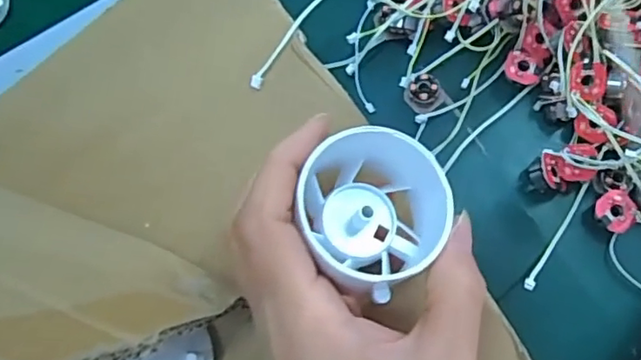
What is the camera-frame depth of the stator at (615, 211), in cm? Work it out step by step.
Edges: (601, 195), (632, 226)
Real size across the view: about 2.2 cm
Size in pixels = sqrt((632 - 601)^2 + (226 - 195)^2) = 44 px
Focal length: about 590 px
Distance = focal length * real size / size in pixels = 590 * 2.2 / 44 = 29.5 cm
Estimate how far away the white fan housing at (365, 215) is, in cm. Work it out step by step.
Edges: (376, 125), (376, 305)
Real size across the view: about 6.2 cm
Size in pixels = 305 - 125 = 180 px
Distance = focal length * real size / size in pixels = 590 * 6.2 / 180 = 20.3 cm
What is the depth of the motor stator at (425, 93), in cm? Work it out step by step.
Edges: (413, 76), (434, 111)
Real size across the view: about 2.2 cm
Size in pixels = sqrt((434 - 413)^2 + (111 - 76)^2) = 41 px
Distance = focal length * real size / size in pixels = 590 * 2.2 / 41 = 31.7 cm
